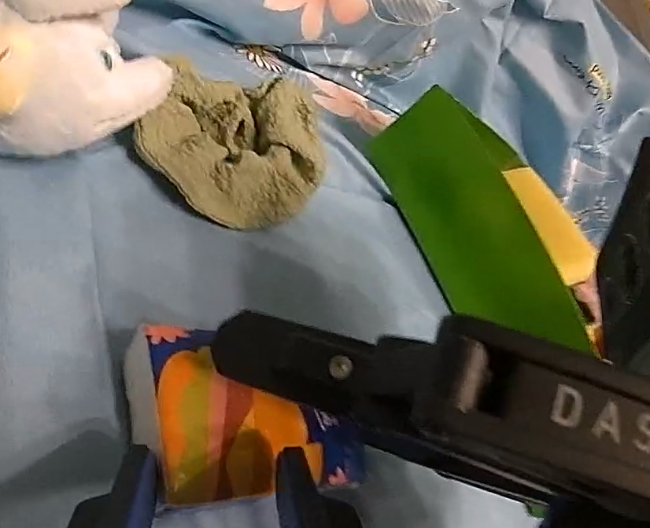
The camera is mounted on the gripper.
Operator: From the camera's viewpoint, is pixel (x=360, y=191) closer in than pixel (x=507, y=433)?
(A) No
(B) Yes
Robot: A
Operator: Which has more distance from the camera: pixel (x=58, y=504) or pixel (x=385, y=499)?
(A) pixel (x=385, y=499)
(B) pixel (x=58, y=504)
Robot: A
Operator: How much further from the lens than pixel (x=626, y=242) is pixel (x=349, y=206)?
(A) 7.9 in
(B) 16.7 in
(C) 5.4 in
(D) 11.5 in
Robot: C
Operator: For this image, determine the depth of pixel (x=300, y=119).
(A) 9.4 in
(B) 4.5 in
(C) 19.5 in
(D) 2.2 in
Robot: A
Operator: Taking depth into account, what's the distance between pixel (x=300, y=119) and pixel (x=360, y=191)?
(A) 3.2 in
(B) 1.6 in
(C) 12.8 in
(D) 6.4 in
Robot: A
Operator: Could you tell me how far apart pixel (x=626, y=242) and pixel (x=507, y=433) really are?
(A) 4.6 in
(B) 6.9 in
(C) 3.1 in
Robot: A
